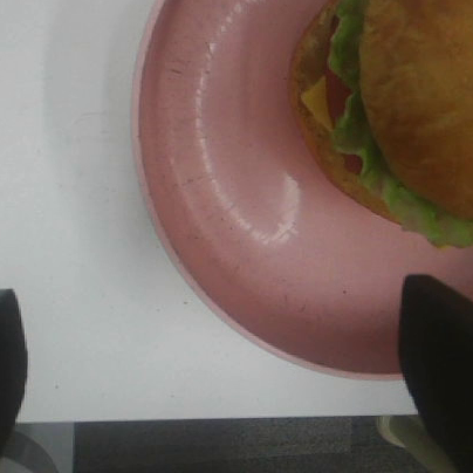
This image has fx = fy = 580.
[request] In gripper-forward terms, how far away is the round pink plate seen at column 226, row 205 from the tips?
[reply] 12.9cm.
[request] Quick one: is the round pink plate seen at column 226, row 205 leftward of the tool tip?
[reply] No.
